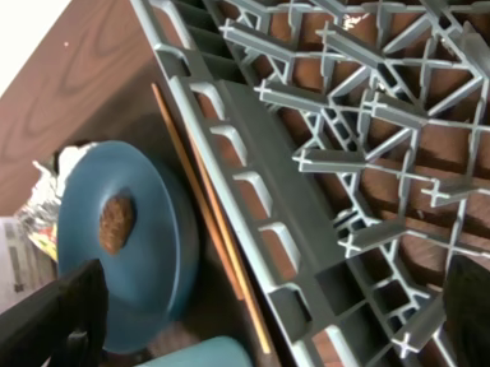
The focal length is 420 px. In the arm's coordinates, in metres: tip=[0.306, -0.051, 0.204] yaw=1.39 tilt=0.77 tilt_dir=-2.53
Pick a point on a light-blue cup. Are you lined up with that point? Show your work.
Light-blue cup: pixel (220, 353)
Where the gripper would land if lowered vertically: (460, 218)
Gap right in the image ≈ -0.201 m
Gap up in the image ≈ -0.132 m
Image right, in the arm's axes = (cos(yaw), sin(yaw)) = (cos(1.39), sin(1.39)) = (0.180, 0.984)
Image up, in the arm's axes = (-sin(yaw), cos(yaw)) = (-0.984, 0.180)
Move = gap right · image right + gap up · image up = -0.201 · (0.180, 0.984) + (-0.132) · (-0.984, 0.180) = (0.094, -0.222) m
Goal = tip + move = (0.306, -0.051) + (0.094, -0.222) = (0.400, -0.273) m
Distance to move = √(0.094² + (-0.222)²) = 0.241 m
Lined up (within 0.02 m)? 0.241 ≥ 0.02, so no
